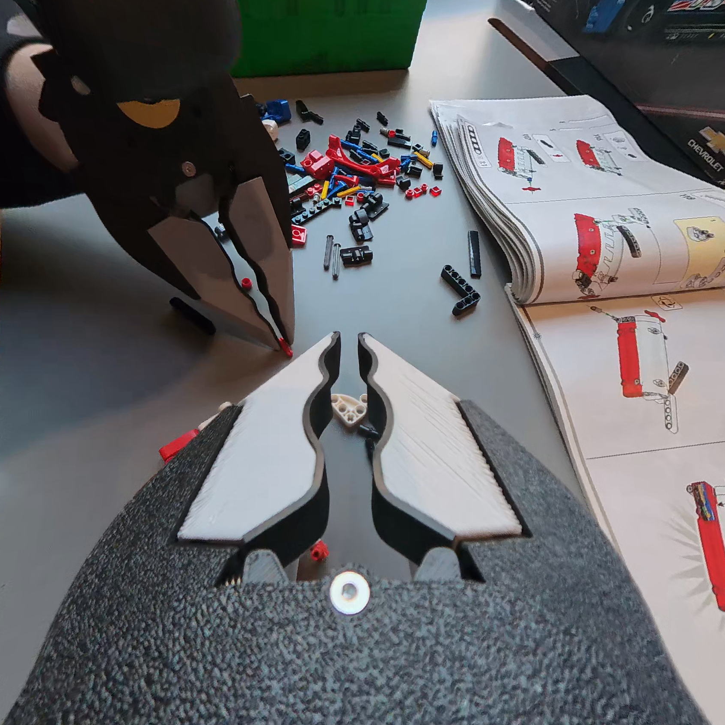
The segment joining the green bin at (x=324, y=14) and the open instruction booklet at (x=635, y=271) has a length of 37.6 cm.
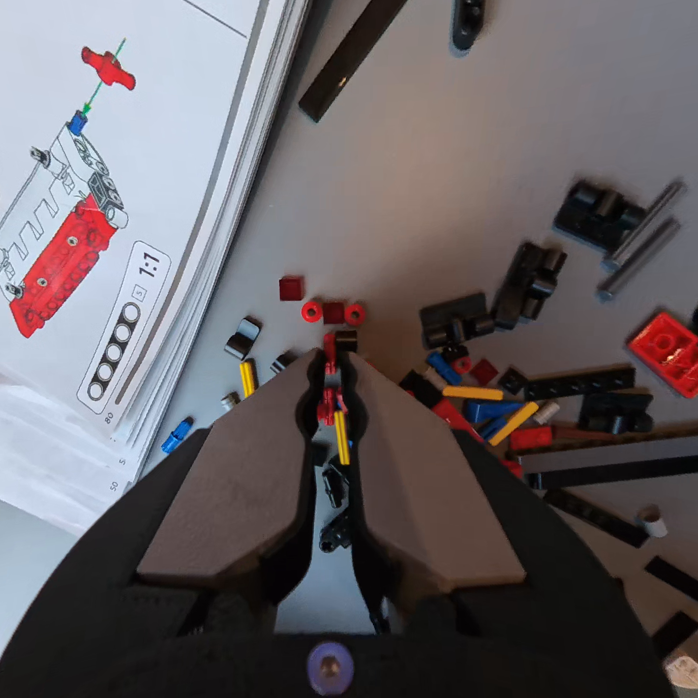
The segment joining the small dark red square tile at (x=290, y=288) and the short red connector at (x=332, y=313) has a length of 1.8 cm.
